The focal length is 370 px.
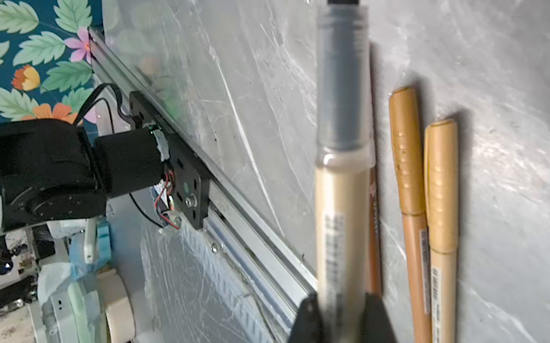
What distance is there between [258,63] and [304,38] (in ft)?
0.19

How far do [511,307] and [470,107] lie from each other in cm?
8.5

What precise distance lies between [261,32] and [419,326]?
0.20 metres

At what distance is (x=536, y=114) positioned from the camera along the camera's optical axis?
0.12 meters

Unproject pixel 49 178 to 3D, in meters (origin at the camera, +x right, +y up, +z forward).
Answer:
(-0.194, -0.001, 0.367)

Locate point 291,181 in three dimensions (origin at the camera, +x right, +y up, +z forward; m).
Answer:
(0.014, -0.006, 0.273)

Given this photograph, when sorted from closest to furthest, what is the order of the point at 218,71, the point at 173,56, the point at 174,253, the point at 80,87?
the point at 218,71
the point at 173,56
the point at 174,253
the point at 80,87

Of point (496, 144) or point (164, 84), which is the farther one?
point (164, 84)

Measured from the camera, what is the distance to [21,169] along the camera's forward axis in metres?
0.36

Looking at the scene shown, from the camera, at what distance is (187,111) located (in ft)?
1.31

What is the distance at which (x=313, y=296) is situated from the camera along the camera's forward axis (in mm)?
96

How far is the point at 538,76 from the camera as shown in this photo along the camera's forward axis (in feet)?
0.39

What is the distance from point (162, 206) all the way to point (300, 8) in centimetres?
33.6

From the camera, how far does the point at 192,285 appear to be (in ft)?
1.58

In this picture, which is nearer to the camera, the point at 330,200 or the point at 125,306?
the point at 330,200

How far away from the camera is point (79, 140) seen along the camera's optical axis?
0.40 m

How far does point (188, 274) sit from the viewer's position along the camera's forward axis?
48.7 cm

